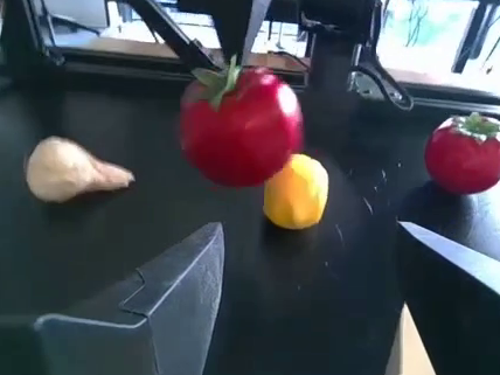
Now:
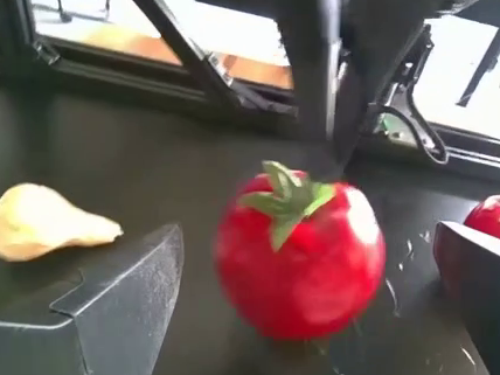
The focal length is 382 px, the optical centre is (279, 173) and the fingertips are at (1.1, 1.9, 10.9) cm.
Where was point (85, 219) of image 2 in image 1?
[104, 167]
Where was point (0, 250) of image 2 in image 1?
[40, 189]
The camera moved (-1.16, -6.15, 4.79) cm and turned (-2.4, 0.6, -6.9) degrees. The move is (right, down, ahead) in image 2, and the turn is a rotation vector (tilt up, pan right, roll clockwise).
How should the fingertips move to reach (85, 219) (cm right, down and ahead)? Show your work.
Match in image 1: (104, 167)
Lens distortion: small
Without the rotation = (104, 167) rotated by (2.4, -0.6, 6.9) degrees = (102, 130)
Disparity in y = 130 − 219 = -89 px
Pixels from centre = 130 − 173 = -43 px
Depth = (focal length × move down − pixels from centre × move ahead) / disparity = (382 × (-6.15) − (-43) × 4.79) / (-89) = (-2349.3 − (-205.97)) / (-89) = -2143.33 / (-89) = 24.1 cm
Right of the camera = (x − centre x) × depth / focal length = (85 − 279) × 24.1 / 382 = -12.2 cm
Down from the camera = (y − centre y) × depth / focal length = (219 − 173) × 24.1 / 382 = 2.9 cm
Offset = (right, down, depth) − fingertips = (-12.2, 2.9, 24.1) − (1.1, 1.9, 10.9) = (-13.3, 1.0, 13.2) cm
If I closed now, would that point be between the fingertips? no
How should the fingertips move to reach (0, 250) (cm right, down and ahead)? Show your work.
Match in image 1: (40, 189)
Lens distortion: small
Without the rotation = (40, 189) rotated by (2.4, -0.6, 6.9) degrees = (35, 144)
Disparity in y = 144 − 250 = -106 px
Pixels from centre = 144 − 173 = -29 px
Depth = (focal length × move down − pixels from centre × move ahead) / disparity = (382 × (-6.15) − (-29) × 4.79) / (-106) = (-2349.3 − (-138.91)) / (-106) = -2210.39 / (-106) = 20.9 cm
Right of the camera ≈ -15.5 cm
Down from the camera ≈ 4.3 cm
Offset = (right, down, depth) − fingertips = (-15.5, 4.3, 20.9) − (1.1, 1.9, 10.9) = (-16.6, 2.4, 10.0) cm
If I closed now, would that point be between the fingertips? no
